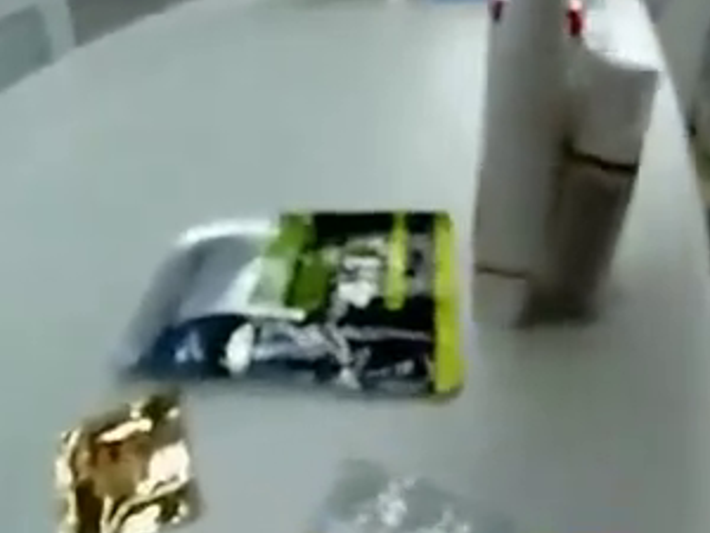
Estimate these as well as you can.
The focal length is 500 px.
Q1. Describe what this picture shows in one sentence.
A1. A blurry view of a pale tabletop with a green, black and silver pouch, a shiny gold packet, a clear crinkled plastic item, and part of a white and grey device at the upper right.

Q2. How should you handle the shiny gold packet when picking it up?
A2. Pinch it gently by an edge

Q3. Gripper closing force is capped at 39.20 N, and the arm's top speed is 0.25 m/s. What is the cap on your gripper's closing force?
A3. 39.20 N

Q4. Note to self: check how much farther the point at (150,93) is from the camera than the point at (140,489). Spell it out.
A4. thirty-six centimetres

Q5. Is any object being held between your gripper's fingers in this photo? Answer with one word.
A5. No

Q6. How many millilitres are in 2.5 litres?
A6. 2500 millilitres

